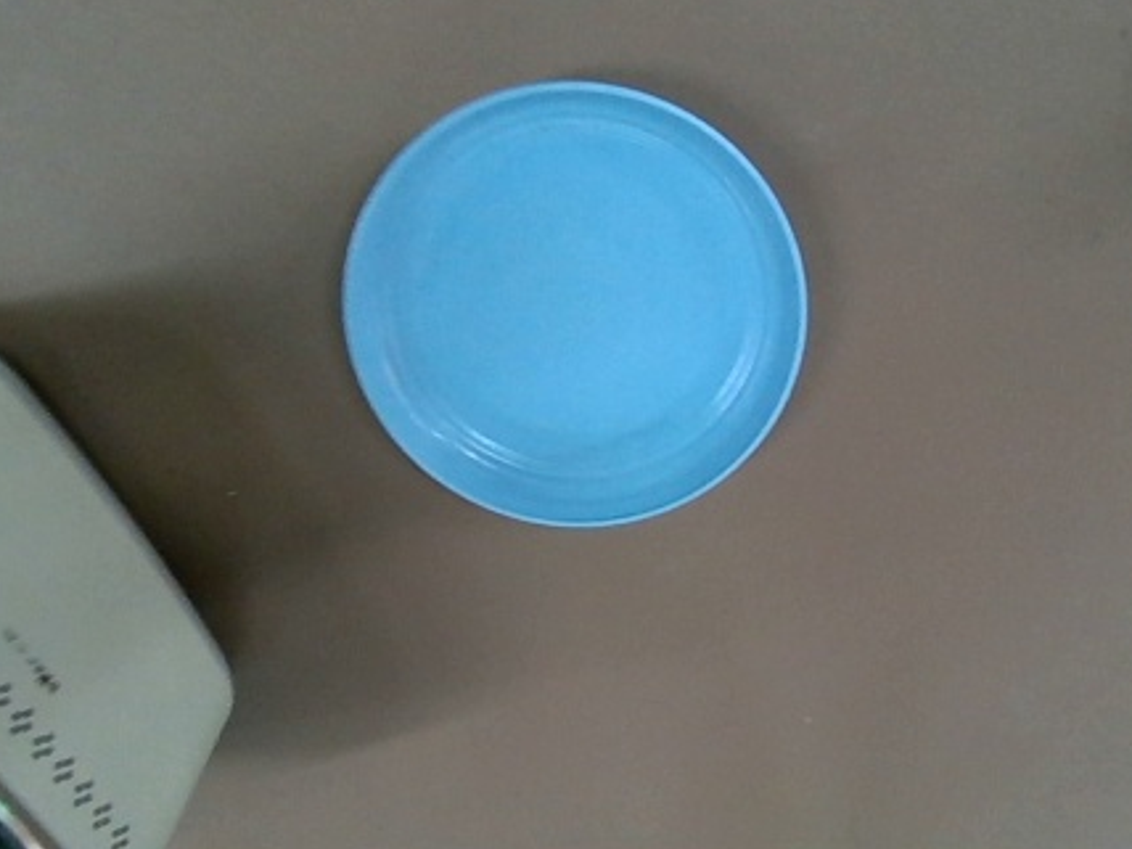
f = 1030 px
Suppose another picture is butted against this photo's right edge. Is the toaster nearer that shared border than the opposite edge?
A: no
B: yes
A: no
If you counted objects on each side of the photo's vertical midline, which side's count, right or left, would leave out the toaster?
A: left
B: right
B: right
